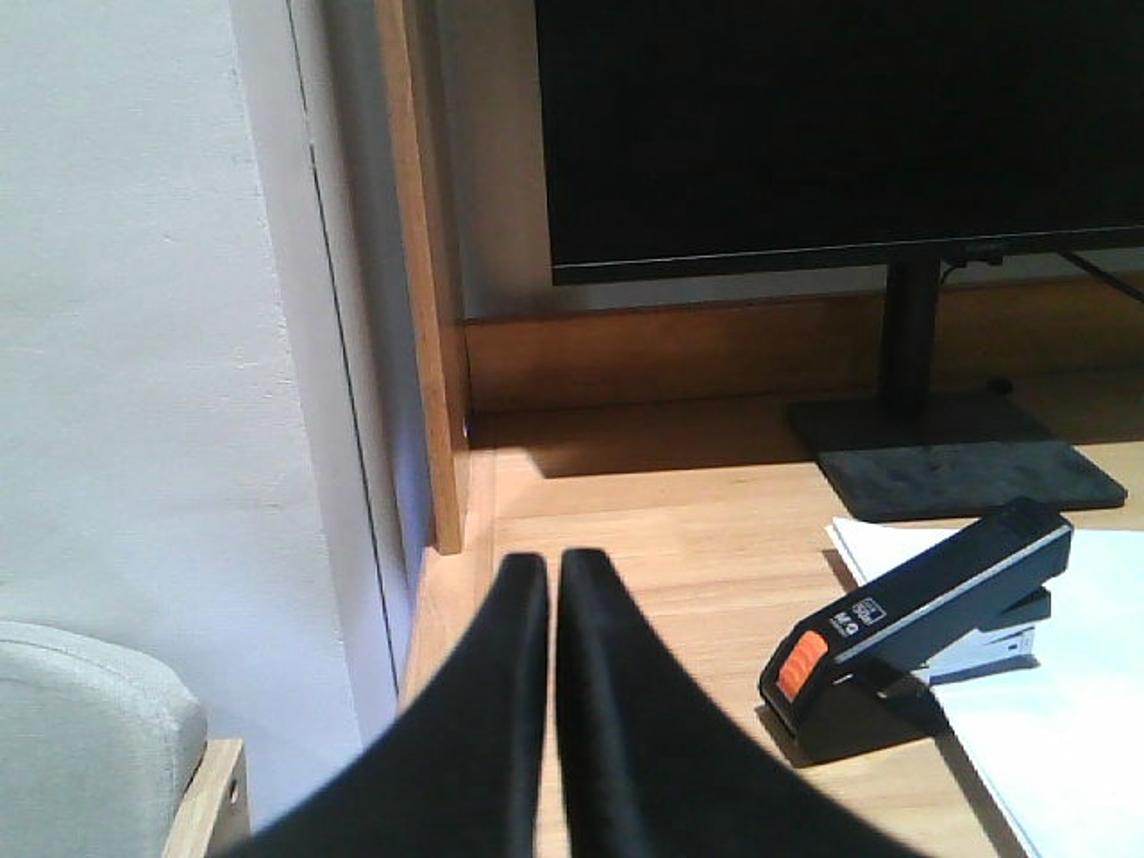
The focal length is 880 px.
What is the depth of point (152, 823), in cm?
48.0
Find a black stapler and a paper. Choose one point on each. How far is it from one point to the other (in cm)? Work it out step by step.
Black stapler: at (951, 615), depth ≈ 38.3 cm
Paper: at (1050, 733), depth ≈ 37.7 cm
Difference across the image ≈ 6.3 cm
Depth difference = 38.3 - 37.7 = 0.6 cm
Total distance = √(difference across the image² + depth difference²) = √(6.3² + 0.6²) = 6.3 cm
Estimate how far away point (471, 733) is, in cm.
7.3
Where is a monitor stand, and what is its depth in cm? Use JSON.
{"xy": [907, 454], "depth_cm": 62.4}
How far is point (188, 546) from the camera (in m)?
0.54
